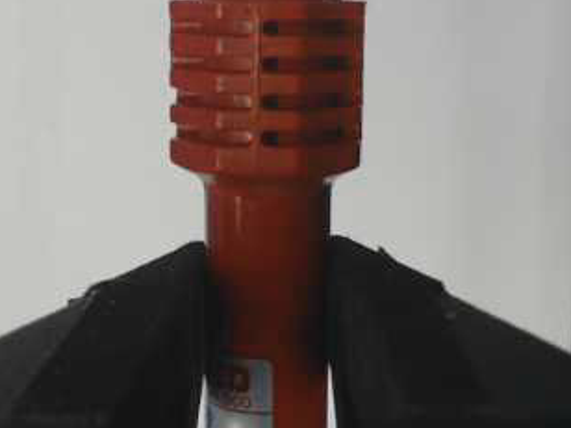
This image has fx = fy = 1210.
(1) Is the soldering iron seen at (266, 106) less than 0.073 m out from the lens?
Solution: Nope
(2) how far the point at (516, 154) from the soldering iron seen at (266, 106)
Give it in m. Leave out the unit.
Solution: 0.204
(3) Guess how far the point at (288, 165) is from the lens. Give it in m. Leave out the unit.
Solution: 0.146
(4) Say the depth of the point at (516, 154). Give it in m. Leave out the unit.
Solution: 0.338
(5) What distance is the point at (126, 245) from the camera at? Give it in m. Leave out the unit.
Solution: 0.332
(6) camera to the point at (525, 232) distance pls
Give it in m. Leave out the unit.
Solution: 0.349
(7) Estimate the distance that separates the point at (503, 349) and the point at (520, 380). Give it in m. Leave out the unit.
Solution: 0.008
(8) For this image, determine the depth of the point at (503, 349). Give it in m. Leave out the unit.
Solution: 0.105
